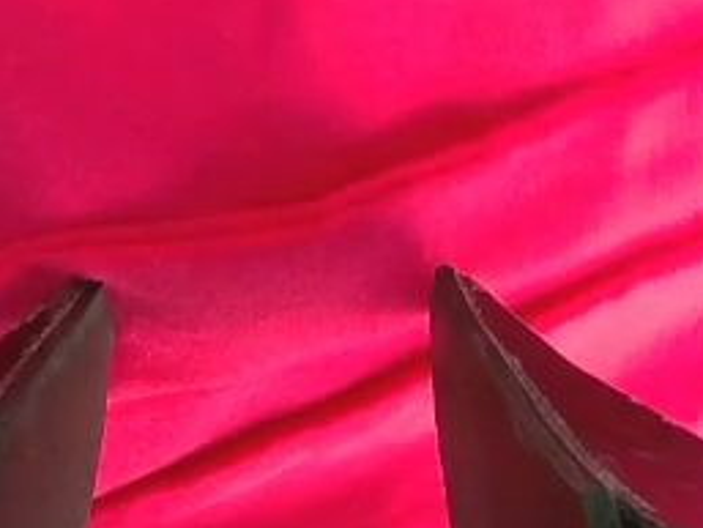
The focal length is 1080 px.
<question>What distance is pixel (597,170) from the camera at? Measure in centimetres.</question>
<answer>14.9</answer>
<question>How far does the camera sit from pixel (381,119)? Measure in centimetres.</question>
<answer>13.7</answer>
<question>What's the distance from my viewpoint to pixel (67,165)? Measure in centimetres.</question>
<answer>12.7</answer>
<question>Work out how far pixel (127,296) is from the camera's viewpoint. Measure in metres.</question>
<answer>0.137</answer>
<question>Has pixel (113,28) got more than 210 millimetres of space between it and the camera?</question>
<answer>No</answer>
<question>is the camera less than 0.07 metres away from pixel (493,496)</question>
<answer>No</answer>
